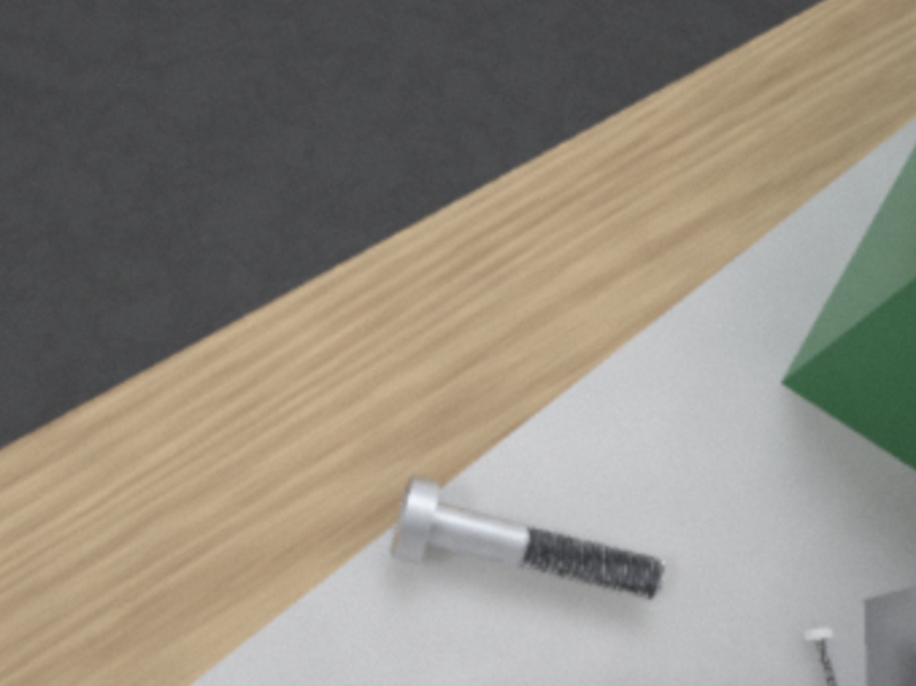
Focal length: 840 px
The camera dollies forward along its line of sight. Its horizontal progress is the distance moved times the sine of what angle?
28°

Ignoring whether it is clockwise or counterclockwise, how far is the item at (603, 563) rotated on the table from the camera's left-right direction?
12°

